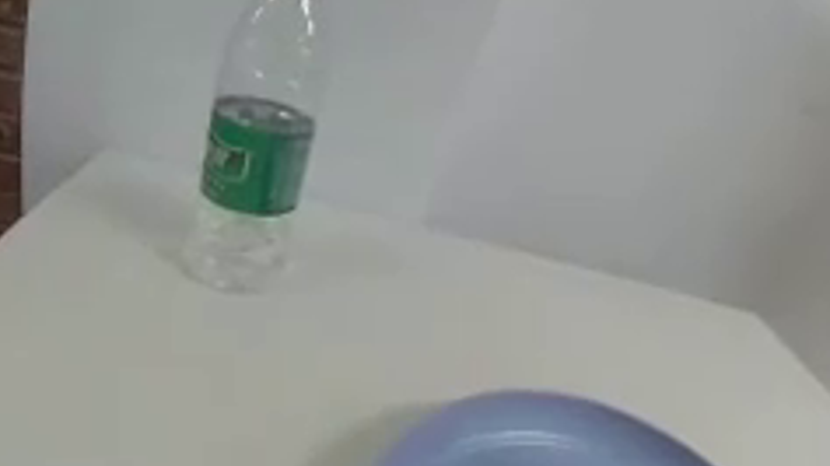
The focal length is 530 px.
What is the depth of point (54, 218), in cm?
33.4
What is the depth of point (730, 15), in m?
0.60
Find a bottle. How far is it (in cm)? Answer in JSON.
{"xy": [274, 54], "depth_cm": 26.7}
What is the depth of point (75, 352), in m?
0.25
